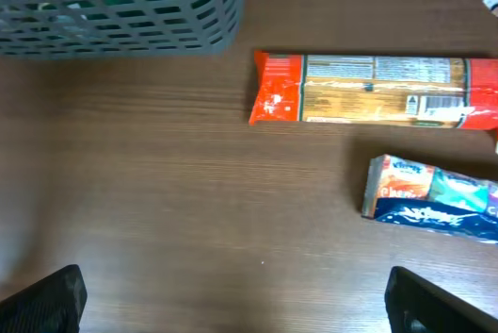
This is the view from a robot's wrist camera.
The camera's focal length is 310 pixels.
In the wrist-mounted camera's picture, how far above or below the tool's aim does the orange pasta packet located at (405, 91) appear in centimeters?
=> 0.8 cm up.
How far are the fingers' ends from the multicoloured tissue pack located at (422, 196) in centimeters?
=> 29.2 cm.
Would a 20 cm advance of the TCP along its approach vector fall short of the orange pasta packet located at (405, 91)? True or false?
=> True.
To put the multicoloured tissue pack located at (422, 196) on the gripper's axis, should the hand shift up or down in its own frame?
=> Down.
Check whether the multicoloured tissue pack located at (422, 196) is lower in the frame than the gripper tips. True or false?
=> False.
